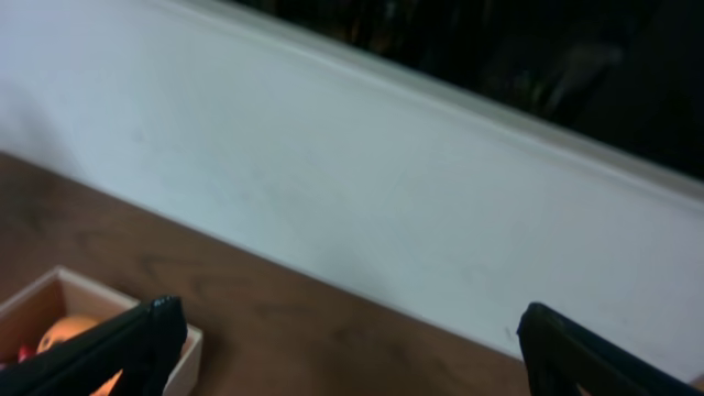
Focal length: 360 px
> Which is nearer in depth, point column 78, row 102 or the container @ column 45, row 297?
The container @ column 45, row 297.
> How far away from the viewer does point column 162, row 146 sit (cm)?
About 57.7 centimeters.
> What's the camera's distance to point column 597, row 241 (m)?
About 0.499 meters.
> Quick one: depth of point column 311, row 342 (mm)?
About 541 millimeters.
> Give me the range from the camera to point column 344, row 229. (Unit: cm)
About 58.2 centimeters.
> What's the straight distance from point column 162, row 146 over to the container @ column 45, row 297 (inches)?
About 10.7 inches.
